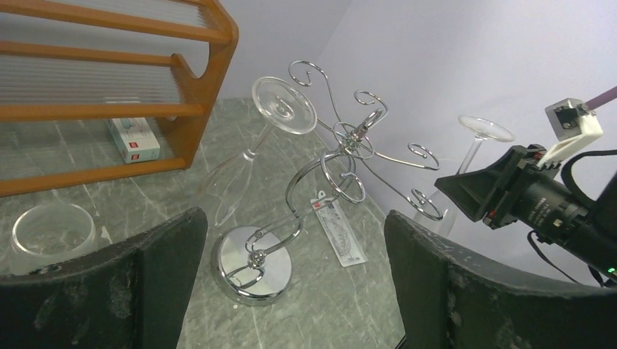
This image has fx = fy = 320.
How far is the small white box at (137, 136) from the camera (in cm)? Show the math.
Real span ≈ 6.1 cm
Edge pixels: (117, 146), (150, 131)
Apparent span = √((150 - 117)² + (146 - 131)²) = 36 px
Depth = focal length × real span / apparent span = 320 × 6.1 / 36 = 54.2 cm
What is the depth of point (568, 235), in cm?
30.7
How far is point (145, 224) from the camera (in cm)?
51.1
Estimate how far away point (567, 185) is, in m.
0.321
